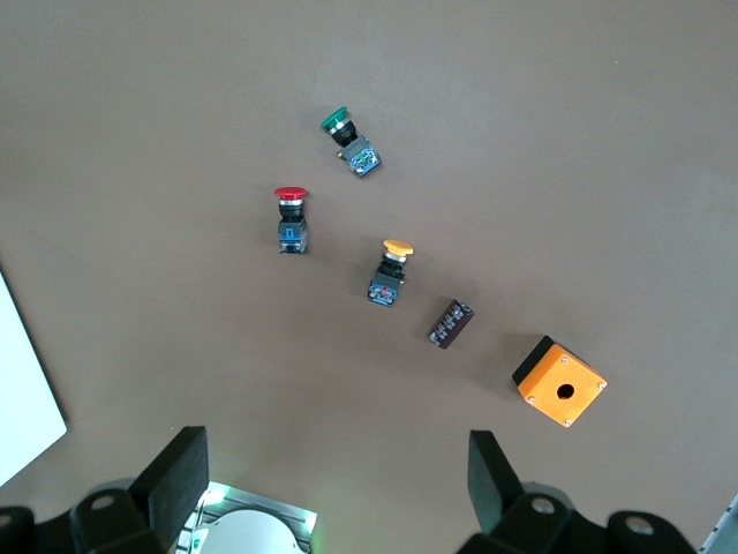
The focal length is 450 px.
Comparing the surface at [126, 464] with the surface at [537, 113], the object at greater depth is the surface at [126, 464].
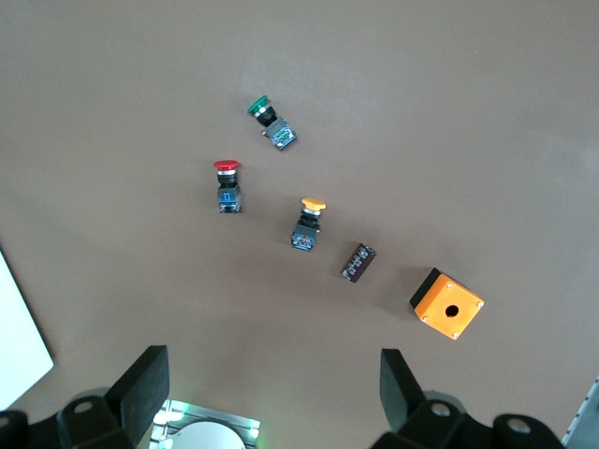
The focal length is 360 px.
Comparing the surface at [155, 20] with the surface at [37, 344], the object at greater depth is the surface at [37, 344].
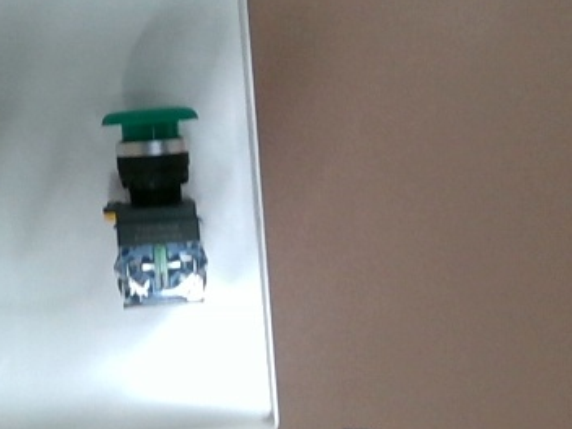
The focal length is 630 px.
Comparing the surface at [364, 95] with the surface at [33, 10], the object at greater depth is the surface at [364, 95].
